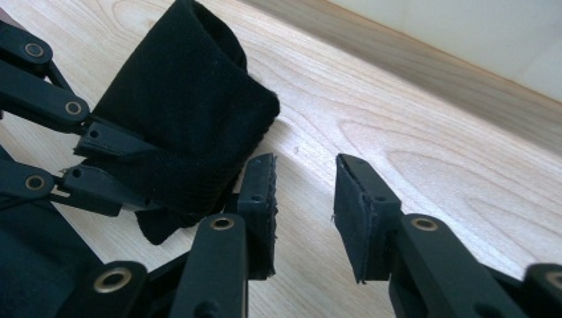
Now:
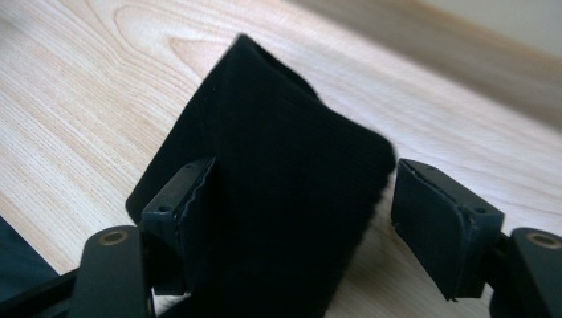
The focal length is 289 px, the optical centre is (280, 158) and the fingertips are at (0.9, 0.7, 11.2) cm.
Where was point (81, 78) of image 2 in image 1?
[81, 47]
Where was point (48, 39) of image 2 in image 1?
[62, 21]
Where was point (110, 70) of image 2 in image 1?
[103, 42]
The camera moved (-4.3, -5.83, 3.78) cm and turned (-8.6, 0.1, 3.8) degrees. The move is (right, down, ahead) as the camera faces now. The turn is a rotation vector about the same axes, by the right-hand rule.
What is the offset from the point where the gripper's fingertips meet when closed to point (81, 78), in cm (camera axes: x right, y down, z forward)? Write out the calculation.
Match in image 1: (81, 47)
Lens distortion: small
With the camera's turn undone = (81, 47) rotated by (8.6, -0.1, -3.8) degrees = (57, 9)
Parallax in y = 9 - 78 = -69 px
Pixels from centre = 9 - 158 = -149 px
Depth = (focal length * move down - pixels from centre * move ahead) / parallax = (289 * (-5.83) - (-149) * 3.78) / (-69) = (-1684.87 - (-563.22)) / (-69) = -1121.65 / (-69) = 16.3 cm
Right of the camera = (x - centre x) * depth / focal length = (81 - 280) * 16.3 / 289 = -11.2 cm
Down from the camera = (y - centre y) * depth / focal length = (78 - 158) * 16.3 / 289 = -4.5 cm
From the fingertips = (right, down, depth) - fingertips = (-11.2, -4.5, 16.3) - (0.9, 0.7, 11.2) = (-12.1, -5.2, 5.1) cm
Between the fingers? no
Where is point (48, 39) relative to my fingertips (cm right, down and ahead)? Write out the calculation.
Match in image 1: (62, 21)
Lens distortion: small
With the camera's turn undone = (62, 21) rotated by (8.6, -0.1, -3.8) degrees = (32, -20)
Parallax in y = -20 - 39 = -59 px
Pixels from centre = -20 - 158 = -178 px
Depth = (focal length * move down - pixels from centre * move ahead) / parallax = (289 * (-5.83) - (-178) * 3.78) / (-59) = (-1684.87 - (-672.84)) / (-59) = -1012.03 / (-59) = 17.2 cm
Right of the camera: about -14.0 cm
Down from the camera: about -7.2 cm
From the fingertips = (right, down, depth) - fingertips = (-14.0, -7.2, 17.2) - (0.9, 0.7, 11.2) = (-14.9, -7.9, 6.0) cm
Between the fingers? no
